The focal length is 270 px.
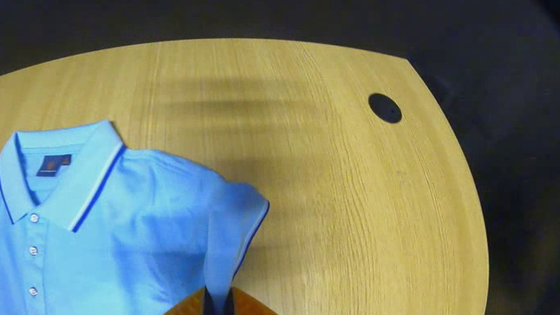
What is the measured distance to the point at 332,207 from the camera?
255 mm

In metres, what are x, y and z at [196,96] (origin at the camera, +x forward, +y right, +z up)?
(0.289, -0.096, 0.084)

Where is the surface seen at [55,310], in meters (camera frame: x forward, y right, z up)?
(0.128, -0.193, -0.159)

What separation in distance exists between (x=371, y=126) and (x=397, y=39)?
0.23m

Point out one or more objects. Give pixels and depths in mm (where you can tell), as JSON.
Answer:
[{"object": "desk", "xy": [342, 205], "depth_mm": 259}, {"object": "shirt", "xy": [74, 262], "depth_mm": 159}, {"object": "sleeve", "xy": [232, 238]}]

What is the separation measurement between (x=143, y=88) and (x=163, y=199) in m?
0.17

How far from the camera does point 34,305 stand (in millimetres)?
120

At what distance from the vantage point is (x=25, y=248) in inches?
5.70

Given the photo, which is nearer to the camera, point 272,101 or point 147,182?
point 147,182

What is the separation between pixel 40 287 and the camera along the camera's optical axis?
0.13m

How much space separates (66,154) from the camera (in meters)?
0.21

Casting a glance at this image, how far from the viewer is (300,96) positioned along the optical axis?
0.33 meters

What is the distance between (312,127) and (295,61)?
13.7 cm

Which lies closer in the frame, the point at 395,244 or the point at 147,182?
the point at 147,182

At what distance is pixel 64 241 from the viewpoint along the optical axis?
16.4cm

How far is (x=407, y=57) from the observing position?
0.44 m

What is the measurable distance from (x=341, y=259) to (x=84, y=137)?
0.30 metres

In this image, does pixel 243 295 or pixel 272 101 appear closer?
pixel 243 295
